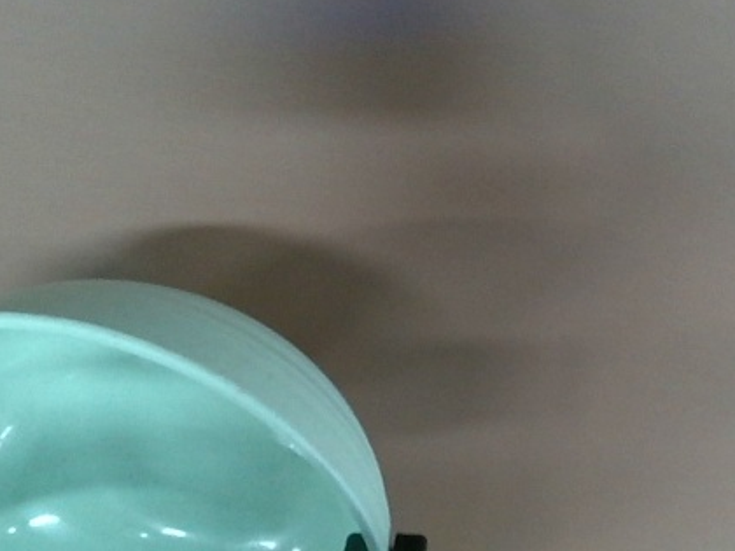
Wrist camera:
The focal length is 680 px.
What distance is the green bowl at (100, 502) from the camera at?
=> 19.7 centimeters
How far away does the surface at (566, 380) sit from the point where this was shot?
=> 21.6 centimeters
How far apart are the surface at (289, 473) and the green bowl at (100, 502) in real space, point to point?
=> 5.4 centimeters
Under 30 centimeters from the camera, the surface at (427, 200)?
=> Yes
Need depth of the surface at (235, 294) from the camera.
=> 21.1 centimeters
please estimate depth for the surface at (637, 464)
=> 22.9 centimeters
